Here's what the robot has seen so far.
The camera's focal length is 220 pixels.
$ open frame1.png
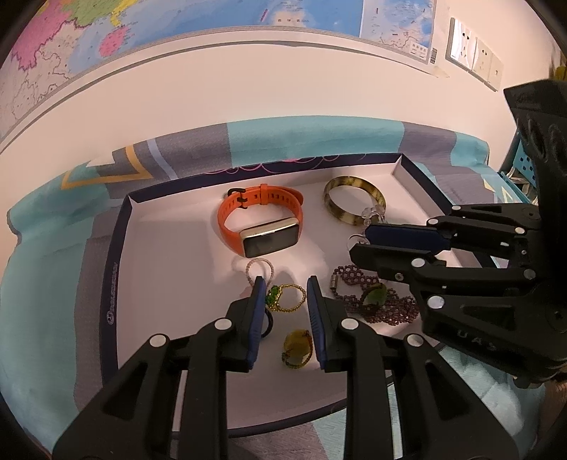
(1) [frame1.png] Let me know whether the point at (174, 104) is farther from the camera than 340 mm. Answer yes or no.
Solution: no
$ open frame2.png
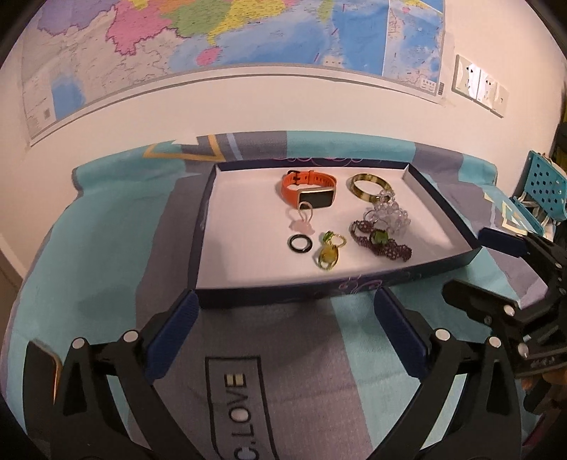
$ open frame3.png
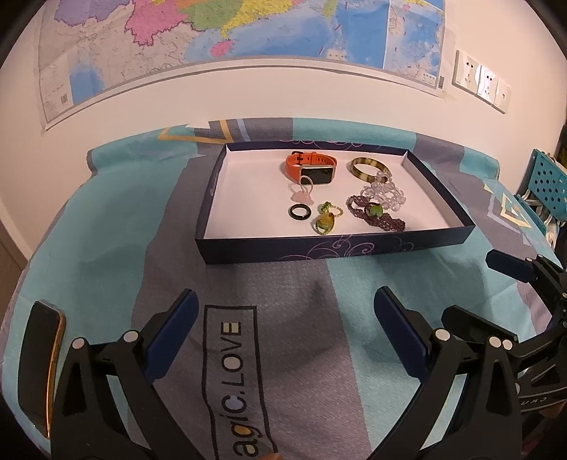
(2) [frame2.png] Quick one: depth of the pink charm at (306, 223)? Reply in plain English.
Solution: That's 218 mm.
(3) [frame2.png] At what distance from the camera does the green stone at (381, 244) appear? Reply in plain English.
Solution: That's 207 mm.
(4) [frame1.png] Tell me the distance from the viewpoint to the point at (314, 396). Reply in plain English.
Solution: Maybe 98 mm.
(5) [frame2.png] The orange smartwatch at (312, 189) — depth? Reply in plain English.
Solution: 232 mm, roughly.
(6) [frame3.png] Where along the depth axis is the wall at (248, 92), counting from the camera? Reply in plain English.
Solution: Roughly 311 mm.
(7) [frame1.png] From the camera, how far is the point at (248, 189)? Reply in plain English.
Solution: 180 mm or so.
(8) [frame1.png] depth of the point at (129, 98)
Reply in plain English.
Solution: Somewhere near 159 mm.
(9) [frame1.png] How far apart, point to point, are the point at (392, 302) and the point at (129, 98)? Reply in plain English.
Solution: approx 316 mm
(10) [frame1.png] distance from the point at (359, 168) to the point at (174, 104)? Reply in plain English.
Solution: That's roughly 217 mm.
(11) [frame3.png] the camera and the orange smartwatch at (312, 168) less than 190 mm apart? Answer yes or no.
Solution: no
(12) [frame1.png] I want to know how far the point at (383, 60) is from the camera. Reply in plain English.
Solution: It's roughly 203 mm from the lens.
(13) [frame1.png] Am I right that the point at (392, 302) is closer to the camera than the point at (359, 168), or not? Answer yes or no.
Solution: yes
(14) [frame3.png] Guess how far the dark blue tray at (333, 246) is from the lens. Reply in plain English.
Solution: That's 176 mm.
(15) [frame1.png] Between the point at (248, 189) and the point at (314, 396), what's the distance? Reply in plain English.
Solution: Somewhere around 161 mm.
